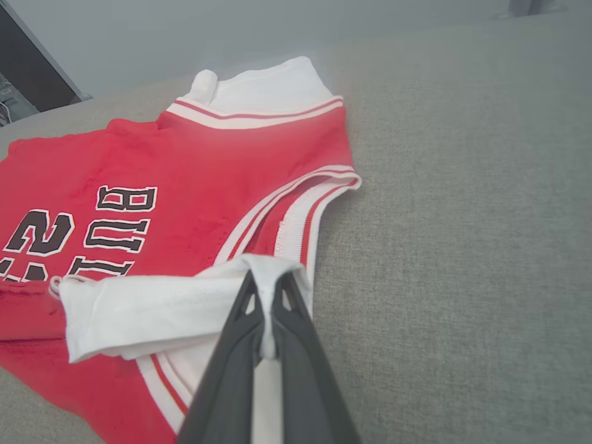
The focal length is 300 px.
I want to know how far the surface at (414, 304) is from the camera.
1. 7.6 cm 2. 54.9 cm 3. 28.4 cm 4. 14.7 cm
4. 14.7 cm

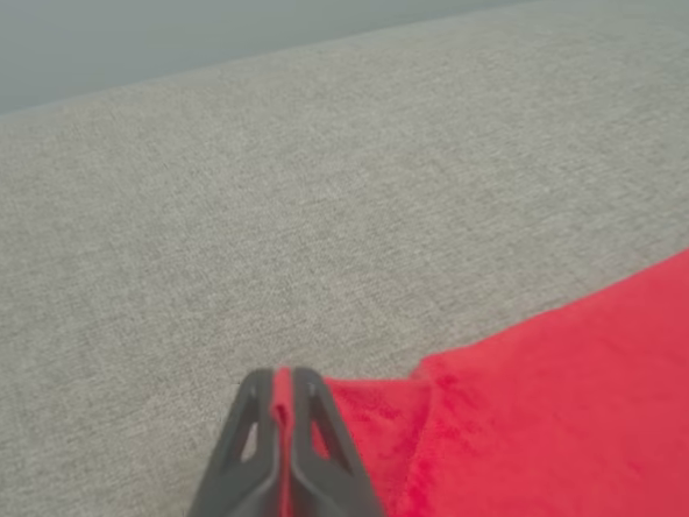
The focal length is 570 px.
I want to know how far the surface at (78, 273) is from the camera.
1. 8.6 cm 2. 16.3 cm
2. 16.3 cm

